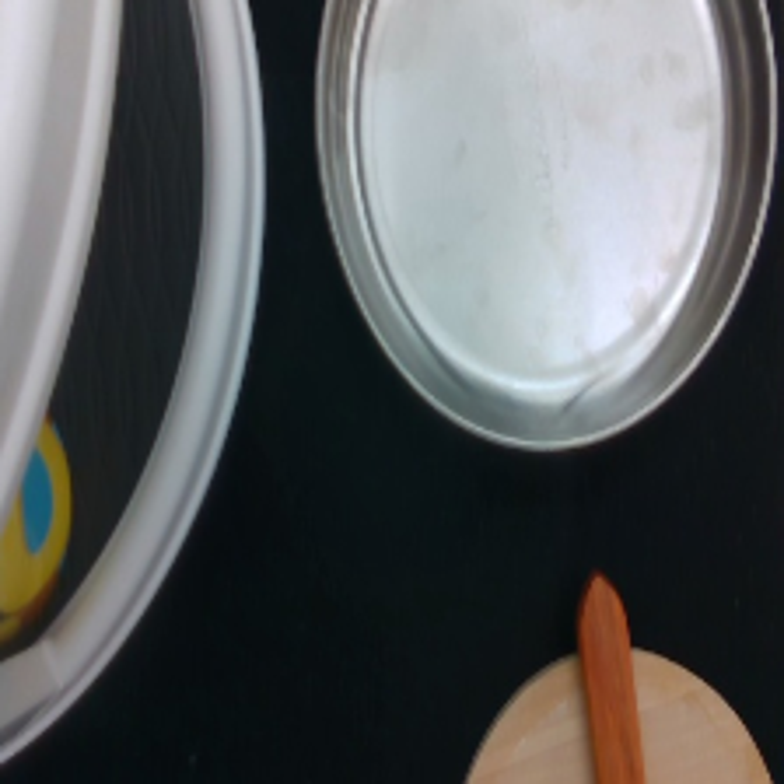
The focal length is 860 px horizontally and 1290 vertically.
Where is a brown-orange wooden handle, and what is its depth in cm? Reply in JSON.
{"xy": [610, 680], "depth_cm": 31.1}
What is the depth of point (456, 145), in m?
0.323
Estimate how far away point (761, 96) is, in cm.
32.0
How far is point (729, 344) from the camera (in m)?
0.323
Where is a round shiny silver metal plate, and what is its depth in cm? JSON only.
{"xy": [544, 211], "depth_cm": 32.3}
